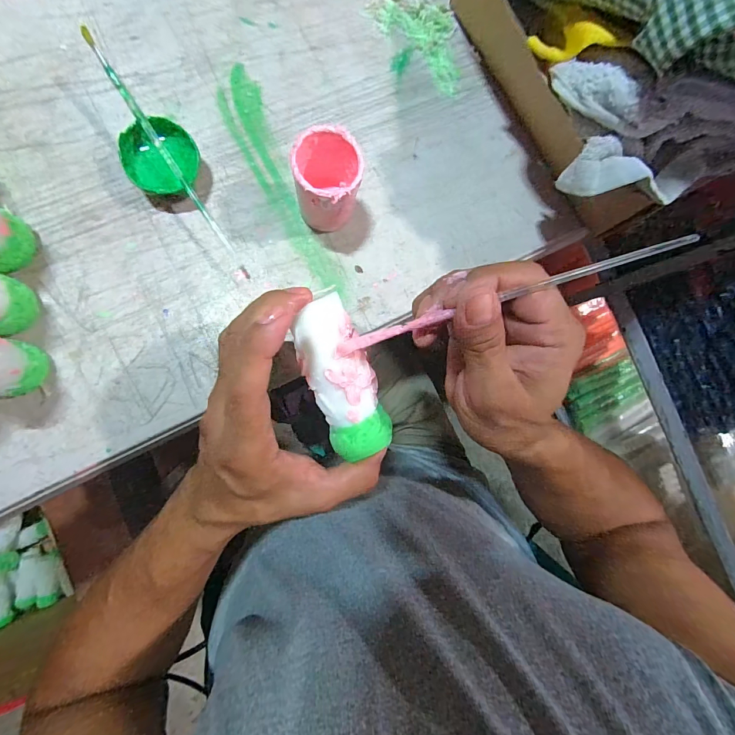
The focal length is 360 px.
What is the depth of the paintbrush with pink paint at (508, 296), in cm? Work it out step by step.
Edges: (337, 350), (696, 234)
True span across the view ≈ 19.9 cm
Span in the image = √((696 − 337)² + (350 − 234)²) = 377 px
Depth = focal length × true span ÷ span in the image = 360 × 19.9 ÷ 377 = 19.0 cm
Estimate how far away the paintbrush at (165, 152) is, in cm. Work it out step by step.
Edges: (82, 25), (244, 279)
True span across the view ≈ 22.8 cm
Span in the image = √((244 − 82)² + (279 − 25)²) = 301 px
Depth = focal length × true span ÷ span in the image = 360 × 22.8 ÷ 301 = 27.3 cm
